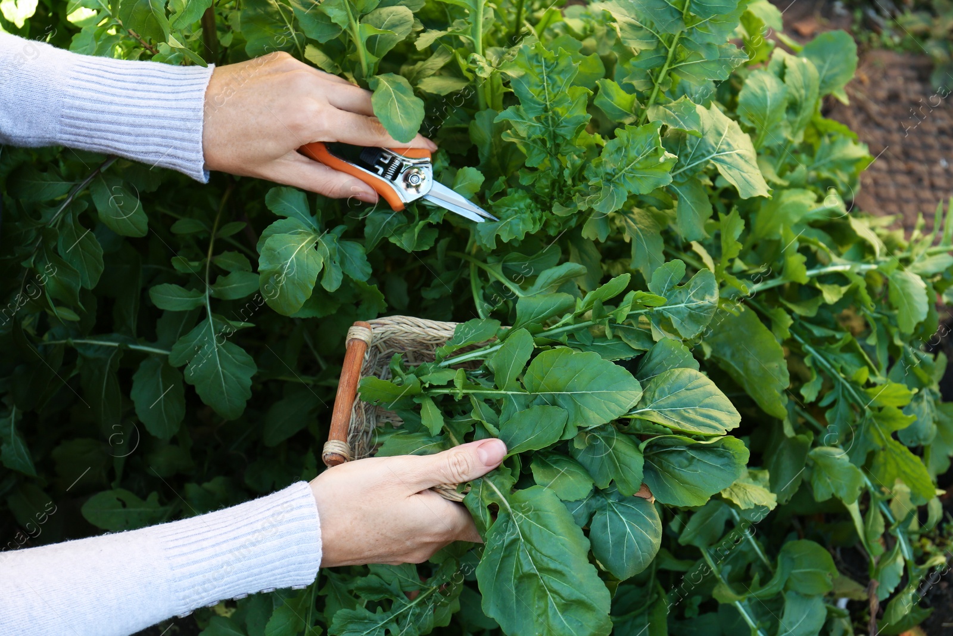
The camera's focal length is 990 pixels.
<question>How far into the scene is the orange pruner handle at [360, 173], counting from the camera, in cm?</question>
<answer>70.4 centimetres</answer>
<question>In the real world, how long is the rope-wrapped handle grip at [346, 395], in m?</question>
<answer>0.103 metres</answer>
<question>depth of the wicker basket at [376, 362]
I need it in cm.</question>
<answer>74.8 centimetres</answer>
